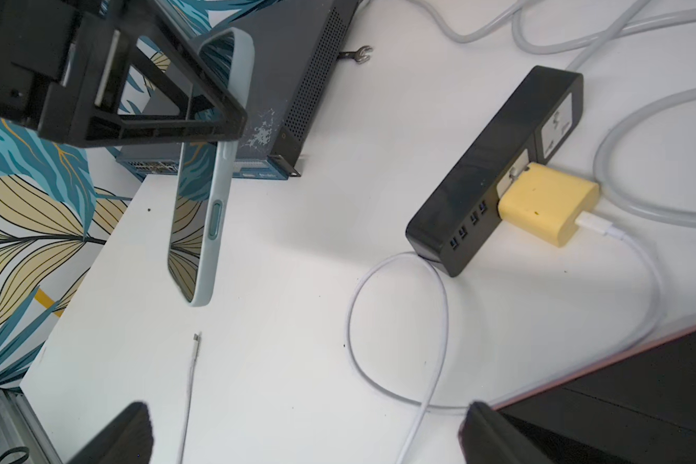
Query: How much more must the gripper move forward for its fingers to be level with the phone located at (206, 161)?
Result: 13.6 centimeters ahead.
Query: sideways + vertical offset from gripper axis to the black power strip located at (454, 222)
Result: Shift 10.1 centimeters right and 2.2 centimeters down.
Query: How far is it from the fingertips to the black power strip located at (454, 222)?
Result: Looks like 18.5 centimeters.
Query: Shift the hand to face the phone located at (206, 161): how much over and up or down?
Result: Shift 5.9 centimeters left and 2.4 centimeters up.
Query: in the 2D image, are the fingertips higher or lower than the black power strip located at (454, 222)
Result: The fingertips are lower in the 2D image.
